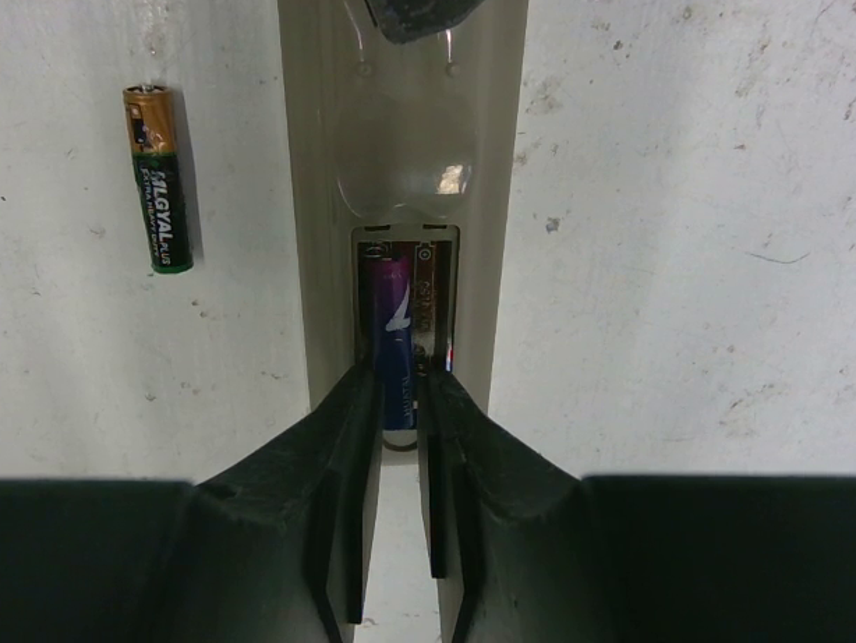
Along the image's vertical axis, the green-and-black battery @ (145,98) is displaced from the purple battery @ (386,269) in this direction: up.
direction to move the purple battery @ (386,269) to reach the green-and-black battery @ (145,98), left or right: left
